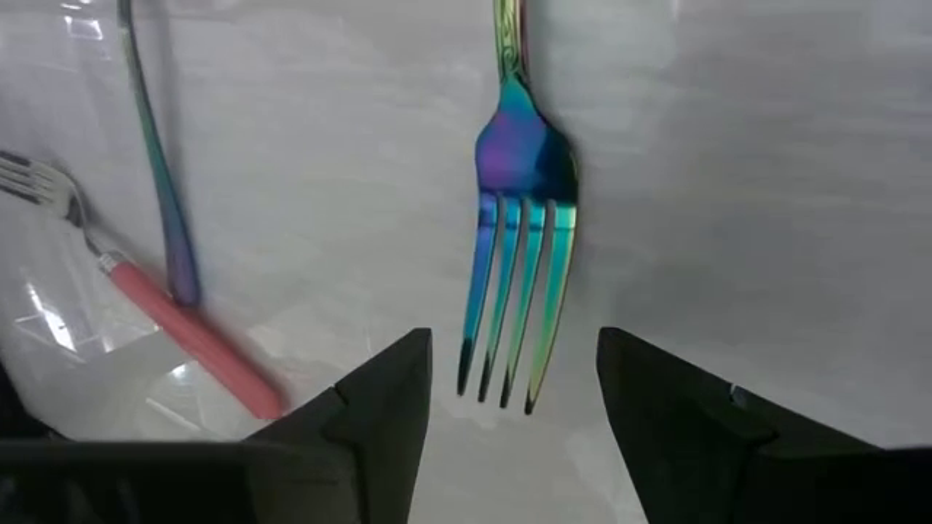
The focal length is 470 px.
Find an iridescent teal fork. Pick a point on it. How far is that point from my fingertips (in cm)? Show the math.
Where the fingertips would meet: at (513, 344), depth ≈ 10.9 cm
Iridescent teal fork: at (526, 165), depth ≈ 10.6 cm
Forward = object depth − fingertip depth = 10.6 − 10.9 = -0.3 cm
Right of the fingertips ≈ 0.3 cm
Down from the fingertips ≈ -4.1 cm
Total distance = √(forward² + right² + down²) = √((-0.3)² + 0.3² + (-4.1)²) = 4.1 cm
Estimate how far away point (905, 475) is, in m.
0.04
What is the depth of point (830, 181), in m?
0.09
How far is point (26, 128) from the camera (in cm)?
22.3
